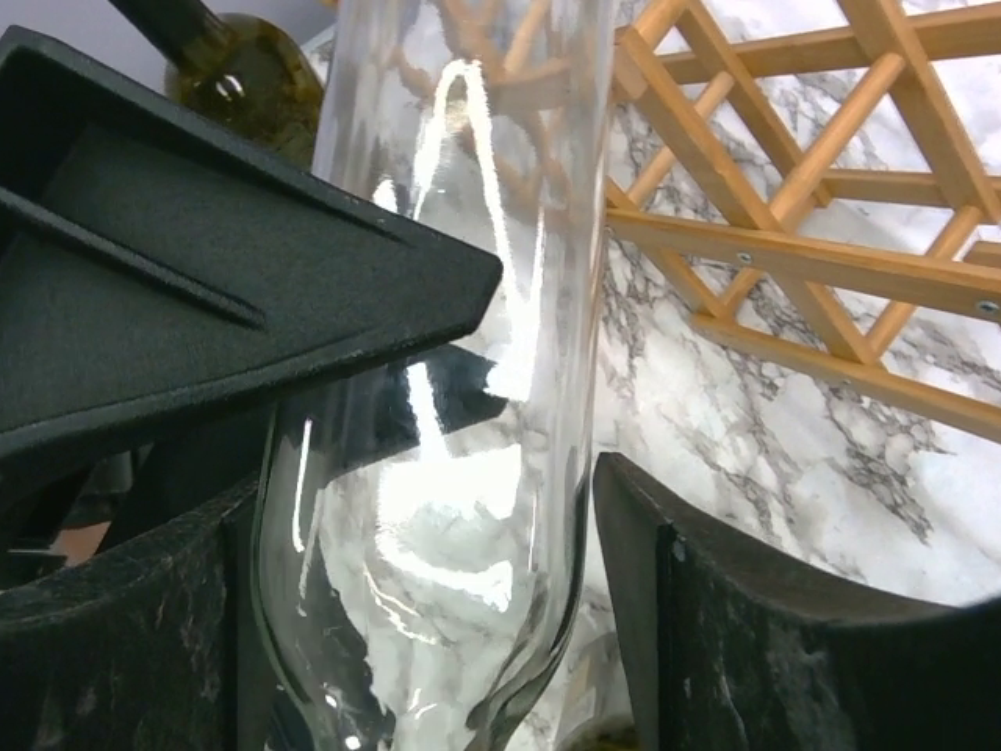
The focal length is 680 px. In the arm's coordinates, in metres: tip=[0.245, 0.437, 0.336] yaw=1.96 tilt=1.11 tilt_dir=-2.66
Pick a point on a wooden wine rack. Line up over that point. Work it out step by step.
Wooden wine rack: at (998, 285)
Where the gripper would land: (455, 465)
Gap right in the image ~ 0.155 m
Gap up in the image ~ 0.059 m
Image right, in the arm's axes = (cos(yaw), sin(yaw)) = (cos(1.96), sin(1.96)) = (-0.379, 0.925)
Image up, in the arm's axes = (-sin(yaw), cos(yaw)) = (-0.925, -0.379)
Move = gap right * image right + gap up * image up = 0.155 * (-0.379, 0.925) + 0.059 * (-0.925, -0.379) = (-0.113, 0.121) m
Goal = tip + move = (0.245, 0.437) + (-0.113, 0.121) = (0.132, 0.558) m
Length of the move = sqrt((-0.113)**2 + 0.121**2) = 0.166 m
Lined up to begin with (within 0.02 m)? 0.166 >= 0.02, so no
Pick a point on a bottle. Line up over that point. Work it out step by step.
Bottle: at (243, 79)
Where the gripper would land: (455, 465)
Gap right in the image ~ -0.127 m
Gap up in the image ~ 0.196 m
Image right, in the arm's axes = (cos(yaw), sin(yaw)) = (cos(1.96), sin(1.96)) = (-0.379, 0.925)
Image up, in the arm's axes = (-sin(yaw), cos(yaw)) = (-0.925, -0.379)
Move = gap right * image right + gap up * image up = -0.127 * (-0.379, 0.925) + 0.196 * (-0.925, -0.379) = (-0.133, -0.192) m
Goal = tip + move = (0.245, 0.437) + (-0.133, -0.192) = (0.112, 0.245) m
Length of the move = sqrt((-0.133)**2 + (-0.192)**2) = 0.234 m
Lined up to begin with (within 0.02 m)? 0.234 >= 0.02, so no
